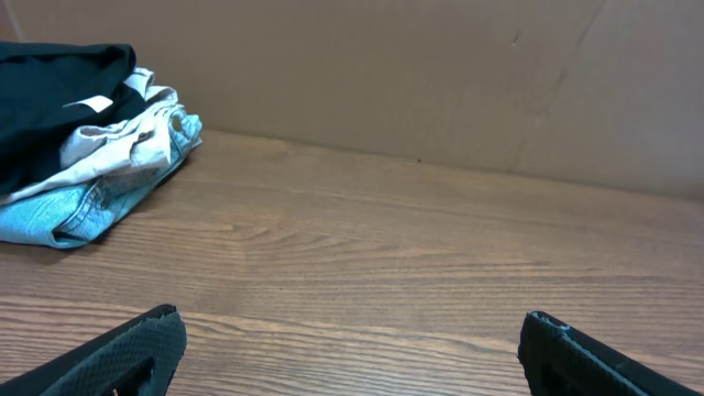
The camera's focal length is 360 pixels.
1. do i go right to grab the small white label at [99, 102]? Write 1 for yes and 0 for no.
0
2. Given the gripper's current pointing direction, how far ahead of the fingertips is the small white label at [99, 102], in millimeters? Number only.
285
